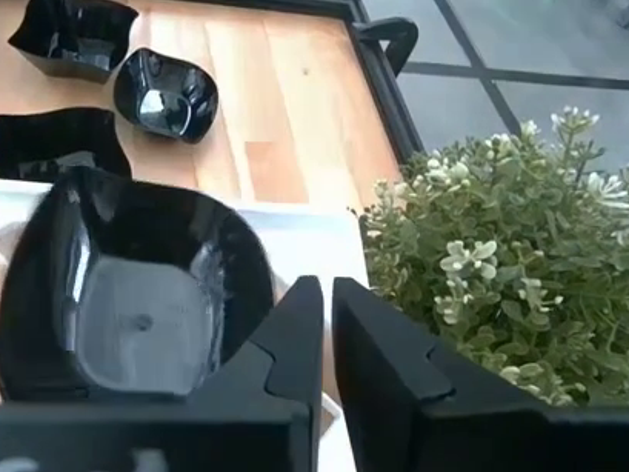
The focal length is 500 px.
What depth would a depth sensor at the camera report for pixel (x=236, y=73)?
Roughly 48.0 centimeters.

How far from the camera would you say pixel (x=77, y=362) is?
Roughly 14.6 centimeters.

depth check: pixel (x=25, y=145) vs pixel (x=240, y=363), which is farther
Pixel (x=25, y=145).

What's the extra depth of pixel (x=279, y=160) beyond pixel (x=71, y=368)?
Roughly 29.5 centimeters.

